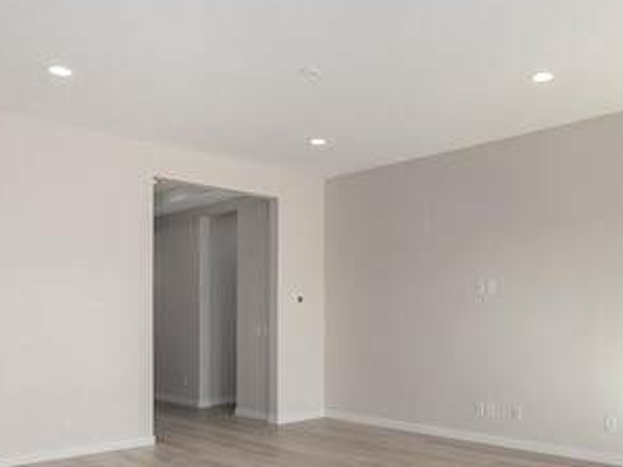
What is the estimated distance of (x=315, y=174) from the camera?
25.5 ft

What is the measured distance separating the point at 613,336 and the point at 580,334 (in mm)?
305

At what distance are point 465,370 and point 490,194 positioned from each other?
1.80 metres

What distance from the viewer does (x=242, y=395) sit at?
8079 millimetres

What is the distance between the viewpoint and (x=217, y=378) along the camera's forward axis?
9036 mm

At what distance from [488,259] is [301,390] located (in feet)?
9.49

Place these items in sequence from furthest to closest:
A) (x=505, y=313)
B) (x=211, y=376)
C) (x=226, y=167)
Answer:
1. (x=211, y=376)
2. (x=226, y=167)
3. (x=505, y=313)

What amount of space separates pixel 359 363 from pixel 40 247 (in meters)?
3.63

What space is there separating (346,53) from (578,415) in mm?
3619

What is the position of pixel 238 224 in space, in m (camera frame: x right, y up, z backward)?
(-0.91, 0.09, -8.31)

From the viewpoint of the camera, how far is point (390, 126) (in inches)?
227

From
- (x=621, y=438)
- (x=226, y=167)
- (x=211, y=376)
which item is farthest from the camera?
(x=211, y=376)

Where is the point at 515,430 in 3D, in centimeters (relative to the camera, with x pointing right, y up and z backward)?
(198, -190, -560)

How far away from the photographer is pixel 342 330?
7551 millimetres

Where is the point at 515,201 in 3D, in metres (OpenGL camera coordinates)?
(2.00, 0.30, -5.93)

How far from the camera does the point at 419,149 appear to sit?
258 inches

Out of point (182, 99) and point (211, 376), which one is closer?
point (182, 99)

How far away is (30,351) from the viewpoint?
5524 mm

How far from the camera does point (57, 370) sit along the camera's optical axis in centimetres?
565

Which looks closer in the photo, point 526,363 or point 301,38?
point 301,38

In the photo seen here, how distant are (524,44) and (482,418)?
3632 millimetres

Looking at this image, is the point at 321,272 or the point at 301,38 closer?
the point at 301,38

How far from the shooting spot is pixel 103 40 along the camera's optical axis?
416 centimetres
